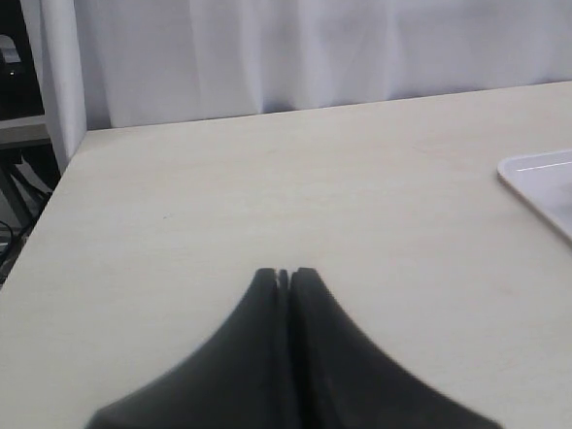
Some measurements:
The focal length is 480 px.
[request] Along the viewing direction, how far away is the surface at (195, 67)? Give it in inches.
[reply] 25.0 inches
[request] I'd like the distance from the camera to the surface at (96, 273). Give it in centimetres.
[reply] 43.0 centimetres
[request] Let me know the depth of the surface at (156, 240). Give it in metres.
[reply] 0.459 metres
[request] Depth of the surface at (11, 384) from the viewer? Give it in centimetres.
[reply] 34.2 centimetres
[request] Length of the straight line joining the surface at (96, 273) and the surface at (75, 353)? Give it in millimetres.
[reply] 89 millimetres
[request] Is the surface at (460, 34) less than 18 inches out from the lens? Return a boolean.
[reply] false
